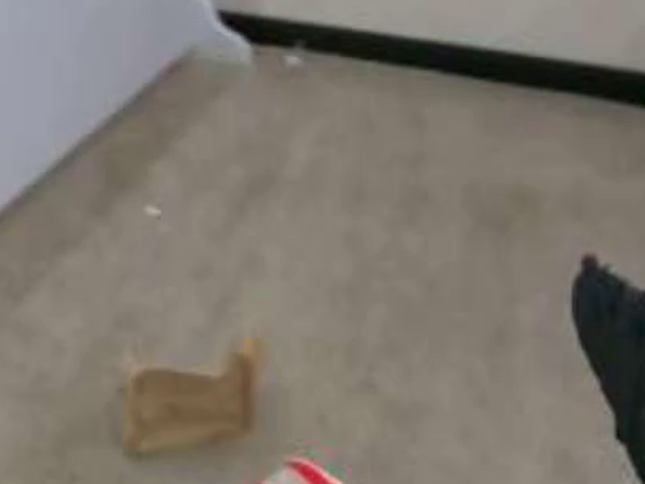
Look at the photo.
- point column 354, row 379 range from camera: 94 cm.
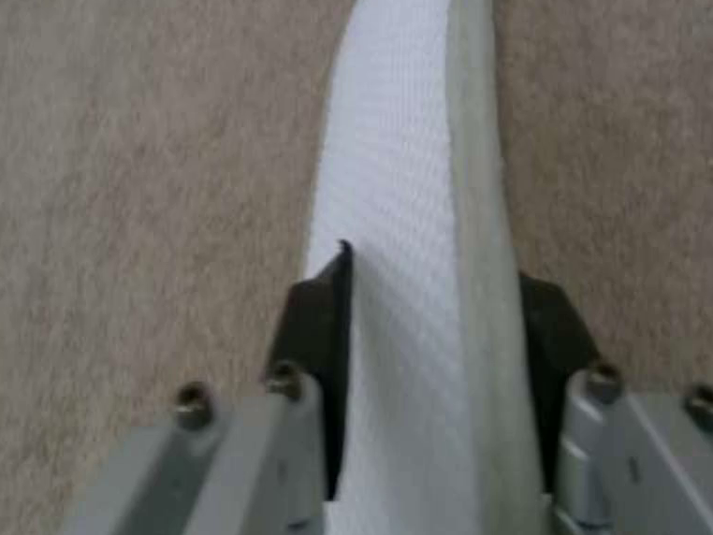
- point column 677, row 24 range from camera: 15 cm.
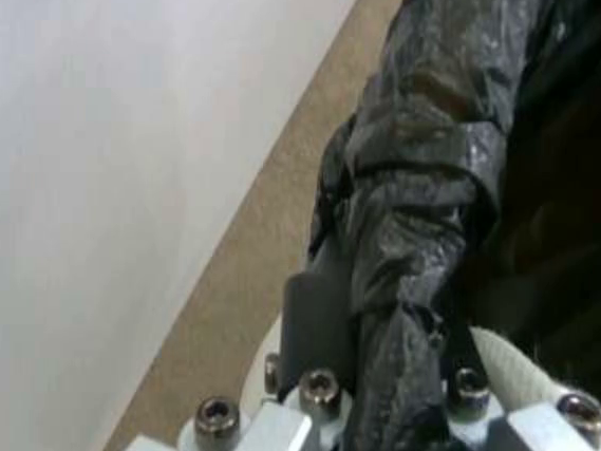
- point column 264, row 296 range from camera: 61 cm.
